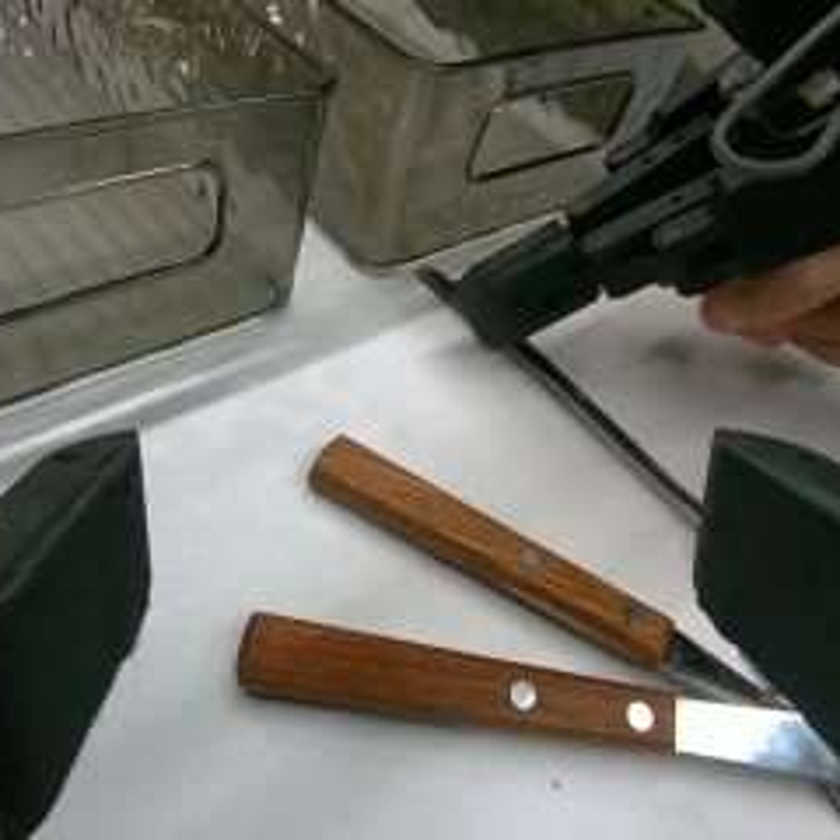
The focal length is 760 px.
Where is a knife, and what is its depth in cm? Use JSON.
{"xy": [355, 477], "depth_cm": 19.9}
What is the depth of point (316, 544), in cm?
19.5
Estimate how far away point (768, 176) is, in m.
0.18
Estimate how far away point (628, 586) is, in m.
0.21
